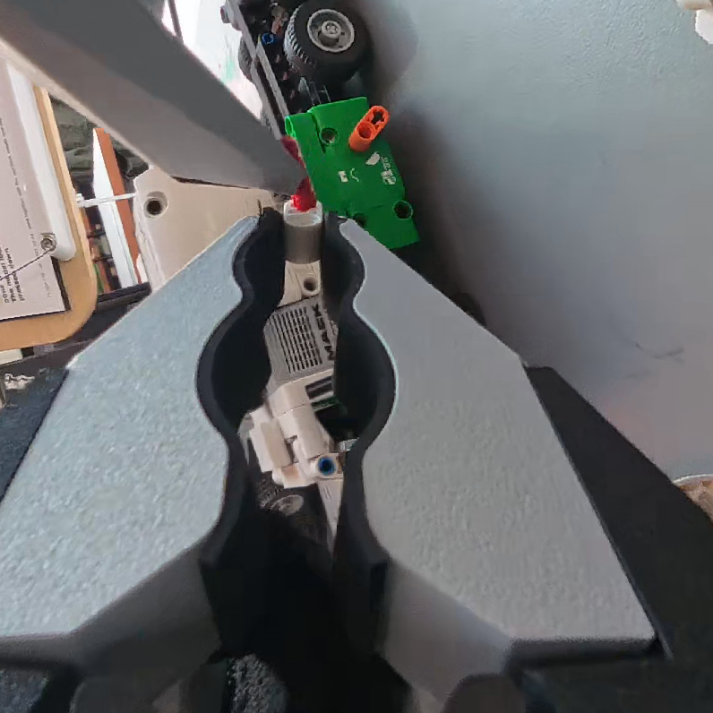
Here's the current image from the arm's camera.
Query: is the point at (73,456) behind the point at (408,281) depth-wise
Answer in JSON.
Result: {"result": false}
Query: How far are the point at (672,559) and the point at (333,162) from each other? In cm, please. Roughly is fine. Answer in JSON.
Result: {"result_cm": 19}
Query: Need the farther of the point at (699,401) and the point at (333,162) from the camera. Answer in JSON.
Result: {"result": "point at (333,162)"}
